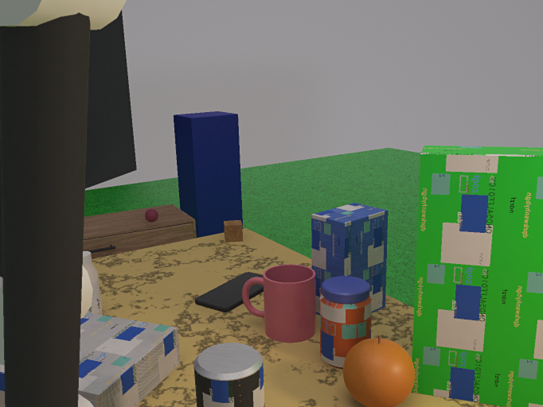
the jar at (343, 317) ↔ the box at (351, 248) distance - 0.147 meters
pixel (539, 338)/the cube at (233, 230) closer to camera - pixel (539, 338)
camera depth of pixel (174, 335) - 0.746 meters
dist the mug at (286, 302) to the cube at (233, 230) - 0.488 meters
farther from viewpoint the jar at (343, 317) vs the box at (351, 248) - the box
deeper of the mug at (286, 302) and pixel (482, 300) - the mug at (286, 302)
pixel (158, 378) z distance from camera - 0.713 meters
